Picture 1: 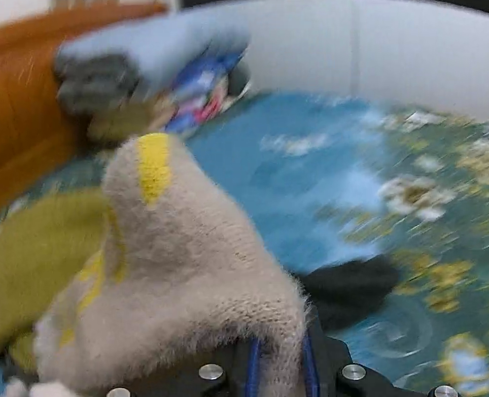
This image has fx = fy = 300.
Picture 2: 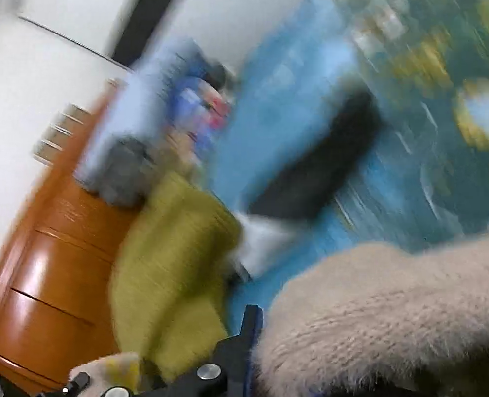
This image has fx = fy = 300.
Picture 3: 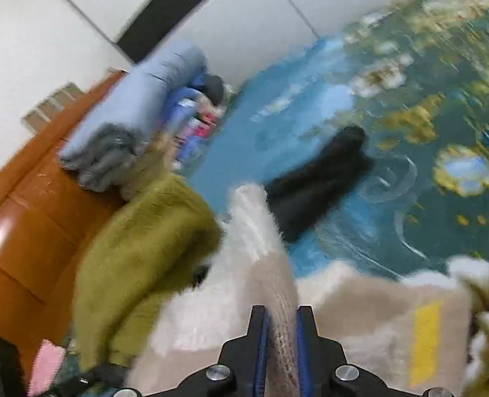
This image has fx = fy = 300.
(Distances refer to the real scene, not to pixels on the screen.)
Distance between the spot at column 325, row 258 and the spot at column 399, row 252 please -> 8.9 cm
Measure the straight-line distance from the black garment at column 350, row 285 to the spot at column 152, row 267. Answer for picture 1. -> 26.6 cm
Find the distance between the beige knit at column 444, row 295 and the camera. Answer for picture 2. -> 6.1 cm
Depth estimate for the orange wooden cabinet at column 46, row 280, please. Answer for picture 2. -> 95.0 cm
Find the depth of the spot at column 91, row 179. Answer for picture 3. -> 115.6 cm
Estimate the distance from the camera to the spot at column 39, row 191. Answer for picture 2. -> 112.8 cm
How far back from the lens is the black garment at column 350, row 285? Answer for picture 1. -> 31.2 cm
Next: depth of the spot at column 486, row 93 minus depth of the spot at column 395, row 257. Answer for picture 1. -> 75.6 cm
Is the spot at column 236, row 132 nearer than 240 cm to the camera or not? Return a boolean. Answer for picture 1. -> True
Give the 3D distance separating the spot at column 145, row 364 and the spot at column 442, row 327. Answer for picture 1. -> 35.7 cm
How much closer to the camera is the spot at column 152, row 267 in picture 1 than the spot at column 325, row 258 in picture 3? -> 22.1 cm
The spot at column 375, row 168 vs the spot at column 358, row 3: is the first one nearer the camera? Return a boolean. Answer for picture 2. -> True
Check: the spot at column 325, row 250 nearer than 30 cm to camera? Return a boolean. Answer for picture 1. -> False
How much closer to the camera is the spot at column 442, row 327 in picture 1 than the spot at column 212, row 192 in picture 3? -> 45.6 cm
